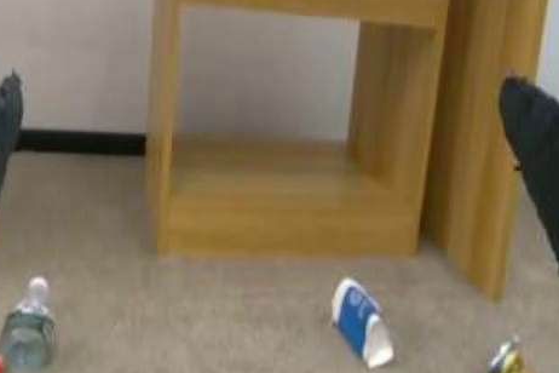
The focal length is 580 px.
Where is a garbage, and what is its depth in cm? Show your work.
Position in the image: (358, 322)
Edge pixels: (343, 336), (379, 311)
Apparent size = √((379 - 343)² + (336 - 311)²) = 44 px
True size ≈ 7.5 cm
Depth = focal length · true size / apparent size = 580 · 7.5 / 44 = 98.9 cm
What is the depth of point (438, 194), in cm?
133.1
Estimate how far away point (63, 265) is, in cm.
109.4
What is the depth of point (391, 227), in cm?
126.4
